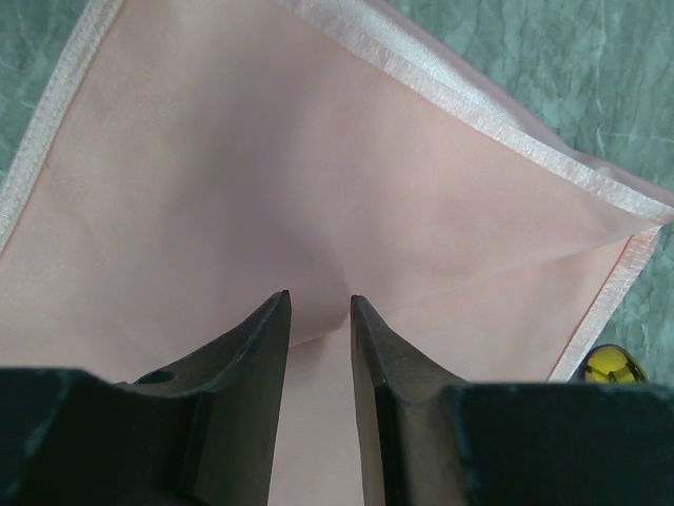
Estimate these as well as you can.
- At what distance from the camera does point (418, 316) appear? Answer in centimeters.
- 18.2 centimeters.
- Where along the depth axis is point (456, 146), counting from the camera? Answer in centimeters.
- 17.7 centimeters.
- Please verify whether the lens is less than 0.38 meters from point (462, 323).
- Yep.
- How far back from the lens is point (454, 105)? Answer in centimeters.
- 17.6 centimeters.
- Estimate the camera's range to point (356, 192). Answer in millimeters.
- 171 millimeters.
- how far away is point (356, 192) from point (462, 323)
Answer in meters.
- 0.077 meters.
